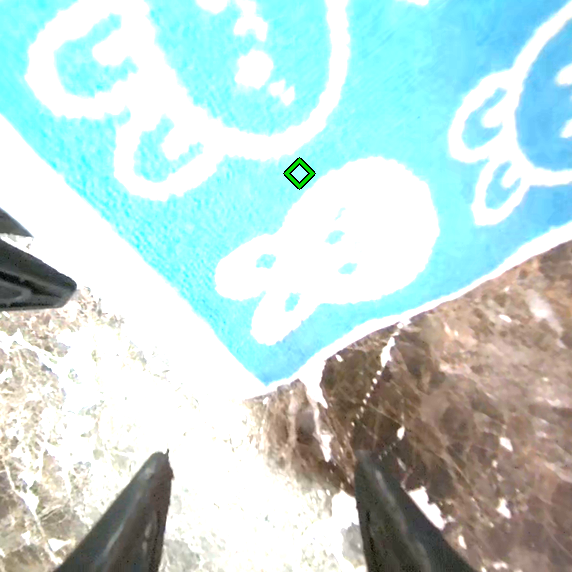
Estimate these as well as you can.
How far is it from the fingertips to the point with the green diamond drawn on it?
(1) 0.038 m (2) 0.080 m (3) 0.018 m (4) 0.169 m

(2) 0.080 m

